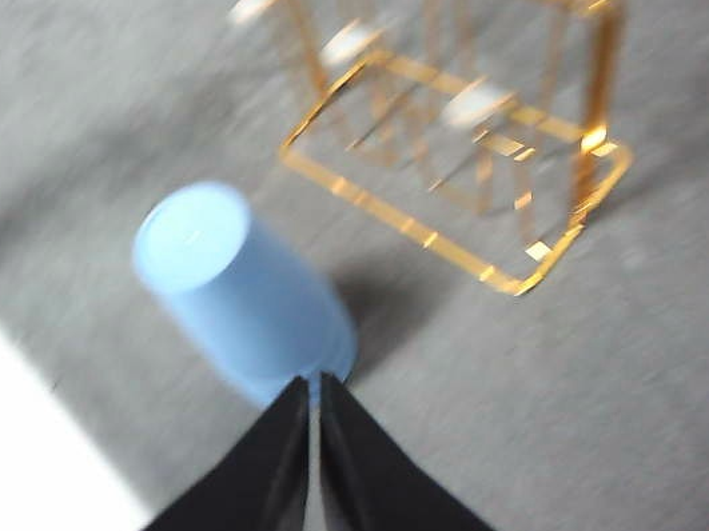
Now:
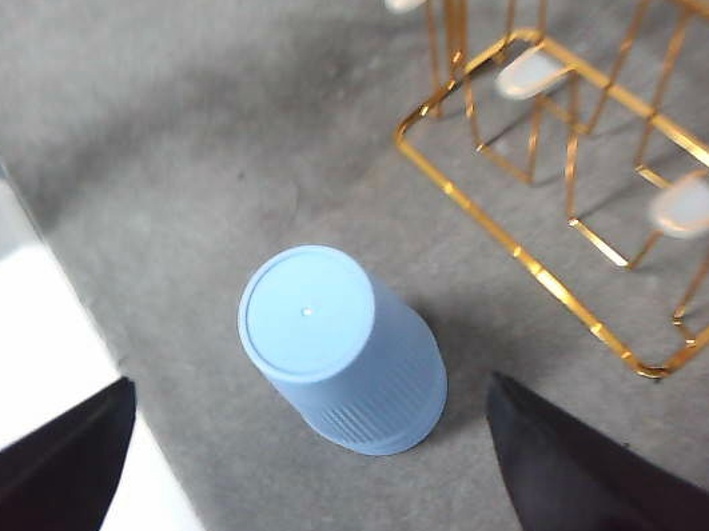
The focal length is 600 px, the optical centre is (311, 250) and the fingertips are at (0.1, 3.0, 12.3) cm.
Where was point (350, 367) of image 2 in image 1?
[235, 267]
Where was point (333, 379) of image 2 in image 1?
[222, 279]
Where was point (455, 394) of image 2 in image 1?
[362, 344]
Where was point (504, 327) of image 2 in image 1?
[393, 281]
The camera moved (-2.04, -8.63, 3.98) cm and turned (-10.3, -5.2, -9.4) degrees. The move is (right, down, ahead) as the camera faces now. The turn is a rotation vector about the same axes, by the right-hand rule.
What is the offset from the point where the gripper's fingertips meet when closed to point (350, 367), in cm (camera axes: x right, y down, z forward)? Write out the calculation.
In image 1: (235, 267)
Lens distortion: small
With the camera's turn undone = (235, 267) rotated by (10.3, 5.2, 9.4) degrees = (296, 151)
Disparity in y = 151 − 367 = -216 px
Pixels from centre = 151 − 250 = -99 px
Depth = (focal length × move down − pixels from centre × move ahead) ÷ disparity = (600 × (-8.63) − (-99) × 3.98) ÷ (-216) = (-5178 − (-394.02)) ÷ (-216) = -4783.98 ÷ (-216) = 22.1 cm
Right of the camera = (x − centre x) × depth ÷ focal length = (350 − 311) × 22.1 ÷ 600 = 1.4 cm
Down from the camera = (y − centre y) × depth ÷ focal length = (367 − 250) × 22.1 ÷ 600 = 4.3 cm
Offset = (right, down, depth) − fingertips = (1.4, 4.3, 22.1) − (0.1, 3.0, 12.3) = (1.3, 1.3, 9.8) cm
Would closing now pinch that exact spot? no
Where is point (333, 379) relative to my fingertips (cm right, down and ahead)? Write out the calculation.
In image 1: (222, 279)
Lens distortion: small
With the camera's turn undone = (222, 279) rotated by (10.3, 5.2, 9.4) degrees = (282, 161)
Disparity in y = 161 − 379 = -218 px
Pixels from centre = 161 − 250 = -89 px
Depth = (focal length × move down − pixels from centre × move ahead) ÷ disparity = (600 × (-8.63) − (-89) × 3.98) ÷ (-218) = (-5178 − (-354.22)) ÷ (-218) = -4823.78 ÷ (-218) = 22.1 cm
Right of the camera = (x − centre x) × depth ÷ focal length = (333 − 311) × 22.1 ÷ 600 = 0.8 cm
Down from the camera = (y − centre y) × depth ÷ focal length = (379 − 250) × 22.1 ÷ 600 = 4.8 cm
Offset = (right, down, depth) − fingertips = (0.8, 4.8, 22.1) − (0.1, 3.0, 12.3) = (0.7, 1.8, 9.8) cm
Would closing now pinch that exact spot? no
